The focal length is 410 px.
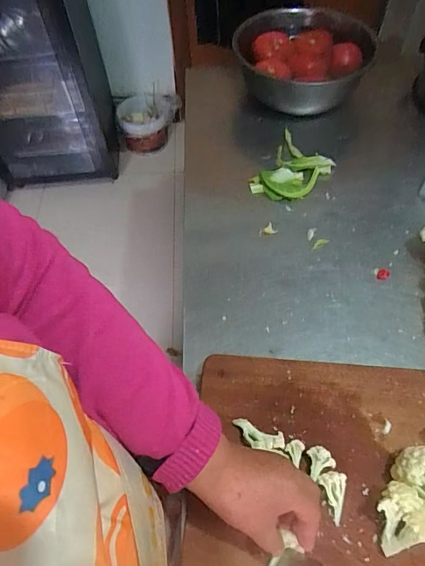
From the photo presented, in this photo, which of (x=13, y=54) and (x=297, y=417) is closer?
(x=297, y=417)

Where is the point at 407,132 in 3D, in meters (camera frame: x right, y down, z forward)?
(0.391, -0.302, 0.838)

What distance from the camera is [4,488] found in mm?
155

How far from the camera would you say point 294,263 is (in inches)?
25.66

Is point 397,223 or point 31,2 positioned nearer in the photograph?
point 397,223

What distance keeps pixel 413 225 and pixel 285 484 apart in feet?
1.592

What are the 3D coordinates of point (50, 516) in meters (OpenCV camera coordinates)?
(-0.066, 0.095, 0.167)

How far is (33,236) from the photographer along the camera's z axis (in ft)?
0.914

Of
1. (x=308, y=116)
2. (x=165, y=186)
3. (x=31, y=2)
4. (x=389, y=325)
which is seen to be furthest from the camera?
(x=165, y=186)

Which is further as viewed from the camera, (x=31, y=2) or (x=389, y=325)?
(x=31, y=2)

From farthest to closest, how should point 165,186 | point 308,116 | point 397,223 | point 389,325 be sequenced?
point 165,186 > point 308,116 > point 397,223 > point 389,325

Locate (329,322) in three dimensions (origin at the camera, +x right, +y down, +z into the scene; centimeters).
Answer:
(16.7, 5.6, 59.4)

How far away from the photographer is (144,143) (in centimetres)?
189.4

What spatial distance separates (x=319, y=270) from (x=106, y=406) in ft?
1.391

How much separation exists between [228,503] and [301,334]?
280 millimetres

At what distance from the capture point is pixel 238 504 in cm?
35.8

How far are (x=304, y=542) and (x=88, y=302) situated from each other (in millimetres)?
322

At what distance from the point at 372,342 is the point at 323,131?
43.7 centimetres

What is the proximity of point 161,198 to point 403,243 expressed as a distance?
136.0 cm

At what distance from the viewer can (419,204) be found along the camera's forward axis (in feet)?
2.303

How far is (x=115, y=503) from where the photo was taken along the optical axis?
0.279 m

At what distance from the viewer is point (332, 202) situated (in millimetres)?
717

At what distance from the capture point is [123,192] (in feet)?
6.146
